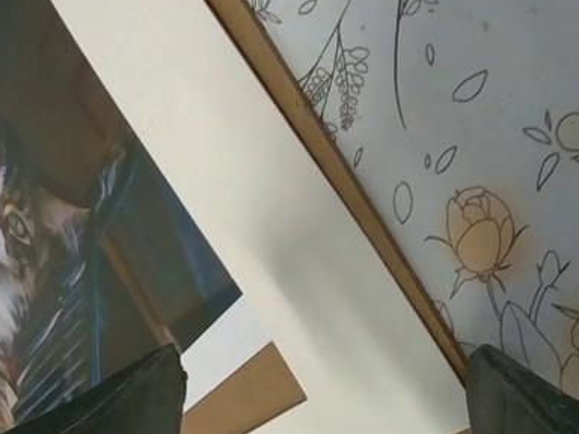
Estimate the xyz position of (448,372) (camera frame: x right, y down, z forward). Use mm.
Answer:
(39, 38, 153)

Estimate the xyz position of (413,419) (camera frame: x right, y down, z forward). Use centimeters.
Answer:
(3.2, 5.3, 16.4)

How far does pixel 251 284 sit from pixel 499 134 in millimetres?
88

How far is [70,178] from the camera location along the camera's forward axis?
0.242 m

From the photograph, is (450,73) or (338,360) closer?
(450,73)

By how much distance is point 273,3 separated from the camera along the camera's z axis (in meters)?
0.162

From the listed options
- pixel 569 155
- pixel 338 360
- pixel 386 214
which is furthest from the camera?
pixel 338 360

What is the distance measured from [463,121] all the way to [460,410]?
0.228ft

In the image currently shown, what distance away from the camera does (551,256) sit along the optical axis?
0.430 ft

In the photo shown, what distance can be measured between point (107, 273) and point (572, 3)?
7.12 inches

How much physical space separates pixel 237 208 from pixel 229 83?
34mm

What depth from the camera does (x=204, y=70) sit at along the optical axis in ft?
0.598

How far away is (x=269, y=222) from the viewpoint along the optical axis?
18.1cm

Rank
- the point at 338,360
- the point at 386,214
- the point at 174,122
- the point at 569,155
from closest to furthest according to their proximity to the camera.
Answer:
the point at 569,155 < the point at 386,214 < the point at 338,360 < the point at 174,122

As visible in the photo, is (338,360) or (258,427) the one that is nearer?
(338,360)

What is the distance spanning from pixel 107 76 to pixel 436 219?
0.119 metres

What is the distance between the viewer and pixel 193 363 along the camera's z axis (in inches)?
8.71

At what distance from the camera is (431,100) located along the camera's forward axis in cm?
14.1

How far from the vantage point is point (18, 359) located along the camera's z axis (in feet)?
1.043

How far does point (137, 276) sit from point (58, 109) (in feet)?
0.211

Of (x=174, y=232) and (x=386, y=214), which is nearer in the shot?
(x=386, y=214)

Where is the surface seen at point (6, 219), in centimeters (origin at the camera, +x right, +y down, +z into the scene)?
(-11.9, 0.2, 28.4)

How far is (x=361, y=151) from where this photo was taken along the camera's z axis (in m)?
0.156
